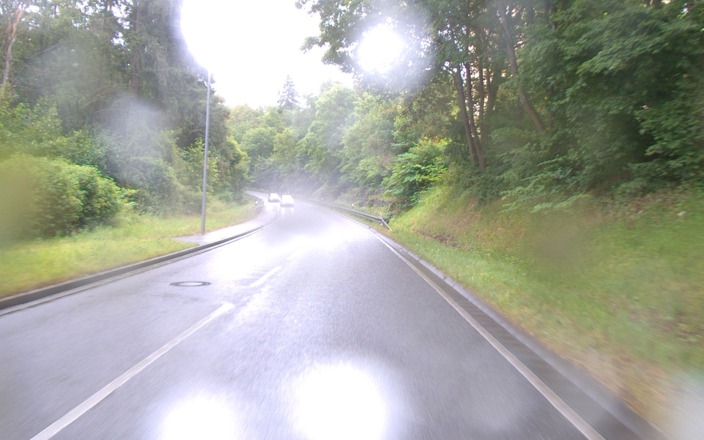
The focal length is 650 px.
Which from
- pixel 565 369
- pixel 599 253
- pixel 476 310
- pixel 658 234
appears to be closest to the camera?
pixel 565 369

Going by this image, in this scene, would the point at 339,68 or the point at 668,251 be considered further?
the point at 339,68

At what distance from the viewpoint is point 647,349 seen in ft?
20.6

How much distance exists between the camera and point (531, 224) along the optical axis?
70.1ft

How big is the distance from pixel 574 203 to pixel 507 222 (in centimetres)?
487

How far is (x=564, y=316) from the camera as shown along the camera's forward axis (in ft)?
26.8

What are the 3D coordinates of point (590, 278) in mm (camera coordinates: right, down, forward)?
(4597, 1067, 12489)

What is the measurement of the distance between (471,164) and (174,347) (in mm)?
23682

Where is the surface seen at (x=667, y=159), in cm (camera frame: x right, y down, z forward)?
(787, -144, 1612)

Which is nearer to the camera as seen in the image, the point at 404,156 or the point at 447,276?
the point at 447,276

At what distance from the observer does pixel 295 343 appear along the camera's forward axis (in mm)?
7303

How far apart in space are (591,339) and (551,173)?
39.1ft

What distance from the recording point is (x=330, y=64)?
32.0 metres

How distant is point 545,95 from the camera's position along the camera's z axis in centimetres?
2276

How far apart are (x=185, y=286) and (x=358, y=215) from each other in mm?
44699

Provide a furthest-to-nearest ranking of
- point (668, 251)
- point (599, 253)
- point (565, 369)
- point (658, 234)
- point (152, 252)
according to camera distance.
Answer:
point (152, 252)
point (599, 253)
point (658, 234)
point (668, 251)
point (565, 369)

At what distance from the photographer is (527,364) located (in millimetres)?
6449

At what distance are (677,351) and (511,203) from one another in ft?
55.4

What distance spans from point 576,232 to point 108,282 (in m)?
11.5

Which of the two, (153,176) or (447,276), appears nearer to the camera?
(447,276)

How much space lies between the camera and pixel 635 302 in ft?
33.0

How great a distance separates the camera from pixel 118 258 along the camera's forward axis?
578 inches

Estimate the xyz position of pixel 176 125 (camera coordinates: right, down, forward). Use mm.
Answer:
(-13598, -6998, 50788)
